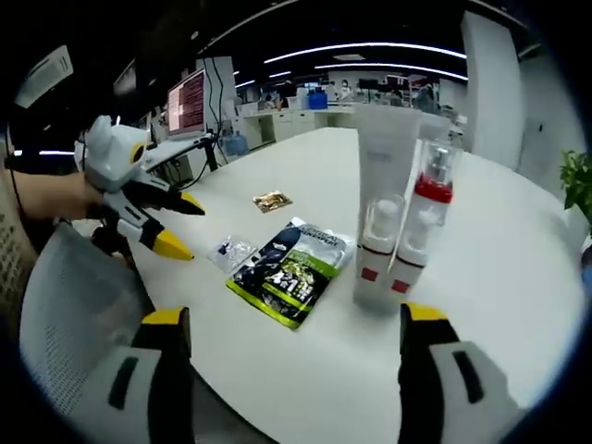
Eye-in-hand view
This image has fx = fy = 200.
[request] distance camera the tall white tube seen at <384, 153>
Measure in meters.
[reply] Measured from the camera, the tall white tube seen at <384, 153> is 0.150 m away.
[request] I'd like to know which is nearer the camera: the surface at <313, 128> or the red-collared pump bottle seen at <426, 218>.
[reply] Of the red-collared pump bottle seen at <426, 218> and the surface at <313, 128>, the one nearer the lens is the red-collared pump bottle seen at <426, 218>.
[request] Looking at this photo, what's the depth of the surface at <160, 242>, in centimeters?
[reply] Measured from the camera, the surface at <160, 242> is 17.5 cm away.
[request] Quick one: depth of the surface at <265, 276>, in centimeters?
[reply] The surface at <265, 276> is at a depth of 23.7 cm.
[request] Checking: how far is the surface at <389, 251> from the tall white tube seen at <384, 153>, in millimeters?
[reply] Going straight from the surface at <389, 251> to the tall white tube seen at <384, 153> covers 84 mm.
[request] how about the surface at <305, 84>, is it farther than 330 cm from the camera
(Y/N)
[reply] Y
